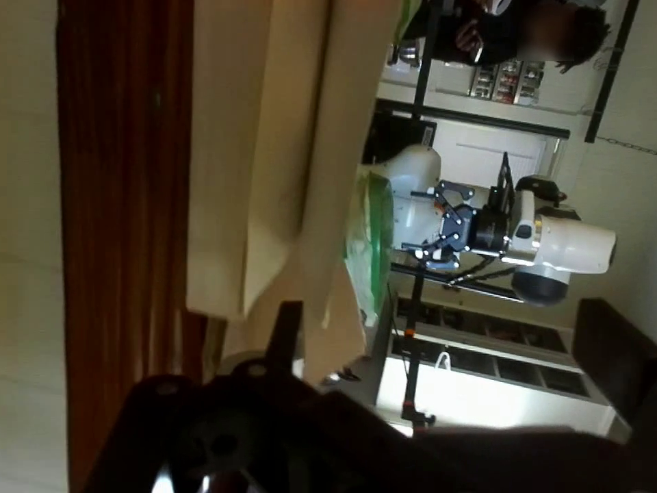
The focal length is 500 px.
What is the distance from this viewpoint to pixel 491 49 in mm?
1890

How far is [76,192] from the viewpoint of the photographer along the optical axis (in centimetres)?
18.4

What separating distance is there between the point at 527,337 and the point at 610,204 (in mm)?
1109

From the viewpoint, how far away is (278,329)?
0.135 meters

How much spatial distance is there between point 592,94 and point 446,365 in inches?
71.26

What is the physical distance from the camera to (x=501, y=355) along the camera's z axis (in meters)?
3.245

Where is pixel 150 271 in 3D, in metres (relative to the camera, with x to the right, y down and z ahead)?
(-0.068, 0.010, 0.195)

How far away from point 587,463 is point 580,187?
286.0 centimetres

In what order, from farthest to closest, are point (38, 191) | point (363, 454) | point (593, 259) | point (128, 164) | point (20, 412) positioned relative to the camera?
point (593, 259), point (20, 412), point (38, 191), point (128, 164), point (363, 454)

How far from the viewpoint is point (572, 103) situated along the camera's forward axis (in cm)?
250.2

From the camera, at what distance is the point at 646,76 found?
2366 millimetres

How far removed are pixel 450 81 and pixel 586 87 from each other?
0.671 m

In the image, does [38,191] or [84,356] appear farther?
[38,191]

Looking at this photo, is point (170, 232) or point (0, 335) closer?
point (170, 232)

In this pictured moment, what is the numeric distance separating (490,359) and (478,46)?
83.73 inches

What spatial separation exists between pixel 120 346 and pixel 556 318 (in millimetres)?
3545

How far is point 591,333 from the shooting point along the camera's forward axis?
0.147 m

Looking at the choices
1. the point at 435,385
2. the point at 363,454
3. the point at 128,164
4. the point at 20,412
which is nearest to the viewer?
the point at 363,454

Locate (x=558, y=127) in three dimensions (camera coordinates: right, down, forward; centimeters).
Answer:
(119.1, -62.0, 255.8)

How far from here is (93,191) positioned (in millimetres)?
184

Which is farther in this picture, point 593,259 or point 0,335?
point 593,259

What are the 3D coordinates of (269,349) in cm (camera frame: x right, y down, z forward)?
(-1.5, 2.6, 12.5)

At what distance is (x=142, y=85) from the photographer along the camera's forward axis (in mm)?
169
